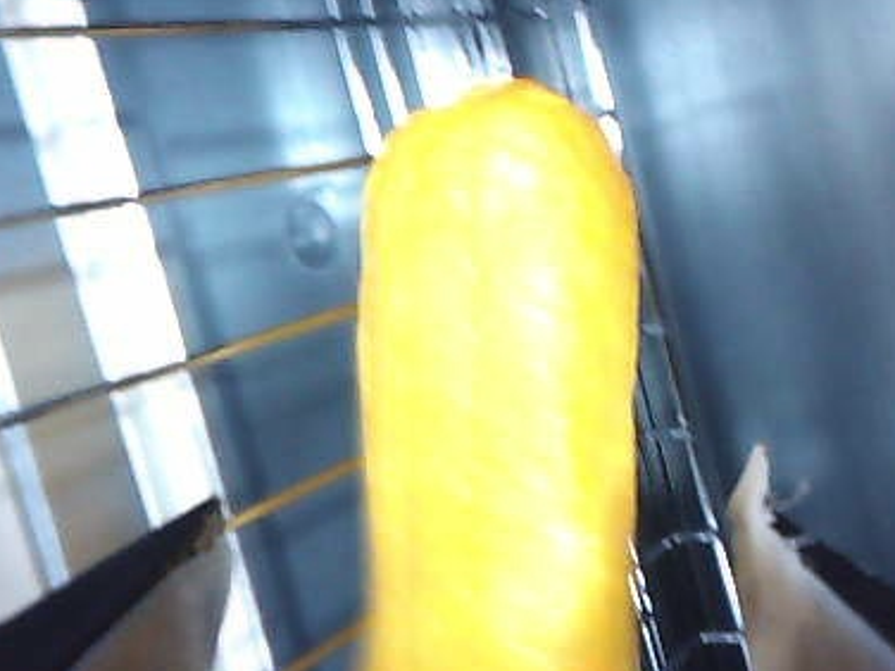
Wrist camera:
Input: According to the camera on the gripper, do we move up or down to point at the corn at (496, 493)? Return JSON.
Output: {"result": "up"}
